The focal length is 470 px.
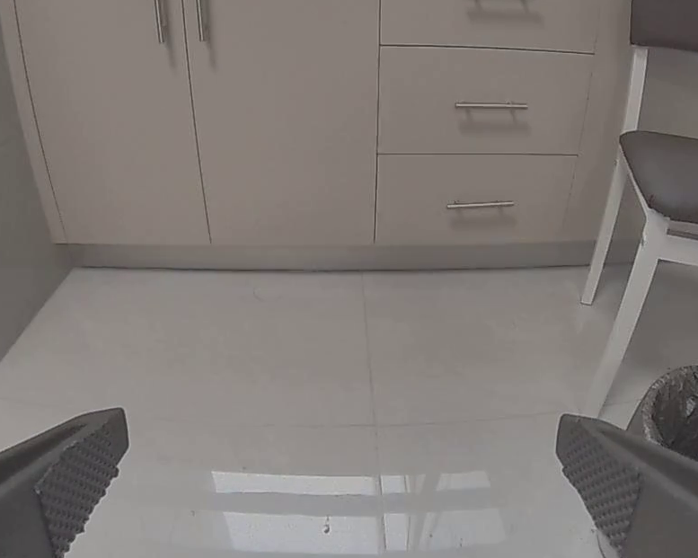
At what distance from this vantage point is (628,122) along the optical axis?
79.4cm

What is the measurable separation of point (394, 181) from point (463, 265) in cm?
33.5

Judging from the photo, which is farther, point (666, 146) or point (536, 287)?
point (536, 287)

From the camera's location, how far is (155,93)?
2.752 feet

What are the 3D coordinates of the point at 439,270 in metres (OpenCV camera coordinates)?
(0.231, -0.018, 1.179)

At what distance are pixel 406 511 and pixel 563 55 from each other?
873 mm

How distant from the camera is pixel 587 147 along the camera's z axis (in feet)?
3.085

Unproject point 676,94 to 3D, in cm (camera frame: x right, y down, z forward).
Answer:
(75.5, -38.7, 87.0)

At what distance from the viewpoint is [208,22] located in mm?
761

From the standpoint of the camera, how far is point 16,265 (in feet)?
2.940

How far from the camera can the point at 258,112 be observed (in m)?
0.873

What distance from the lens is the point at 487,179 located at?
0.977 metres

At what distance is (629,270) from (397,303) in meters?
0.652

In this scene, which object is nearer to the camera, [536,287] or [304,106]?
[304,106]

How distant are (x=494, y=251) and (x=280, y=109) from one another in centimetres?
63.9

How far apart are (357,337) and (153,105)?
25.25 inches

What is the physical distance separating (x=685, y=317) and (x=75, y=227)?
4.877ft

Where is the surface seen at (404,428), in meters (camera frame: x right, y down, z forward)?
(0.096, 0.258, 0.799)

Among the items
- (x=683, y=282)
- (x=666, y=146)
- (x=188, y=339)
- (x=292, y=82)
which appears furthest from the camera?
(x=683, y=282)

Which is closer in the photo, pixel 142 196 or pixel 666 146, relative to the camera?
pixel 666 146

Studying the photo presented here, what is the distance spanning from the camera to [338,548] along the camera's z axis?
2.043 ft

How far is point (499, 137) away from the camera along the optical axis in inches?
36.23

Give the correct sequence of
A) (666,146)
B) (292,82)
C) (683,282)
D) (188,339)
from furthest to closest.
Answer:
(683,282) → (188,339) → (292,82) → (666,146)
